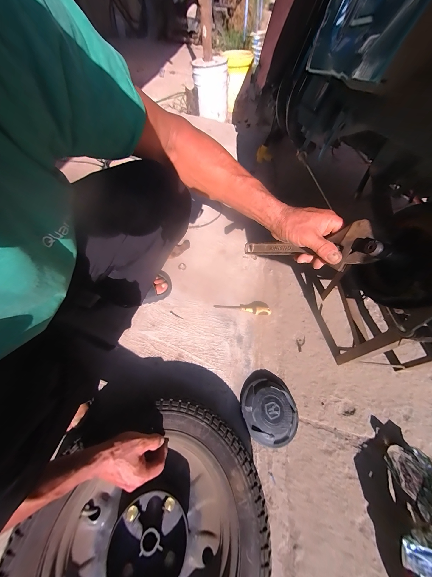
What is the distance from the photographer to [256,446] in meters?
0.512

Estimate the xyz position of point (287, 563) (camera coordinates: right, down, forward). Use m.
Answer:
(0.157, 0.601, 0.413)

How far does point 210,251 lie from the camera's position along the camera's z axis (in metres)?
0.822

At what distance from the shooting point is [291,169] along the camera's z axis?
1.567 meters

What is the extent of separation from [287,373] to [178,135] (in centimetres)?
68.1

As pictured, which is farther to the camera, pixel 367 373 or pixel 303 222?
pixel 367 373

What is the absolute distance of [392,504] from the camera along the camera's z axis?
0.445 meters

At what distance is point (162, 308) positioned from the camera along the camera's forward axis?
633 millimetres

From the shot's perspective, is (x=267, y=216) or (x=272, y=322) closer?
(x=267, y=216)

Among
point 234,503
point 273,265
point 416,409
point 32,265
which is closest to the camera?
point 32,265

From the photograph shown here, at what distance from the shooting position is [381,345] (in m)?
0.459

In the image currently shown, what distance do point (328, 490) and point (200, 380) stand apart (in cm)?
41.0

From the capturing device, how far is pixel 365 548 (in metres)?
0.419

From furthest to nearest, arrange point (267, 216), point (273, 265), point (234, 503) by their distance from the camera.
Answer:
point (273, 265), point (234, 503), point (267, 216)

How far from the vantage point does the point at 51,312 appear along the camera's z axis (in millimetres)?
272

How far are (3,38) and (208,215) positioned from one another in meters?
0.834

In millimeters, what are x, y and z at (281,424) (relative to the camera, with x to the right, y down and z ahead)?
(177, 368, 510)

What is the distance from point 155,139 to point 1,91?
185 mm

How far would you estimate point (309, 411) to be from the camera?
561 millimetres

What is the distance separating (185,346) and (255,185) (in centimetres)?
47.3

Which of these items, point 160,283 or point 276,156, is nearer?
point 160,283

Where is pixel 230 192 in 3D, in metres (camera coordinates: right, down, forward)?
(0.027, -0.173, 0.342)

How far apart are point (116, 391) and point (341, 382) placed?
673 mm
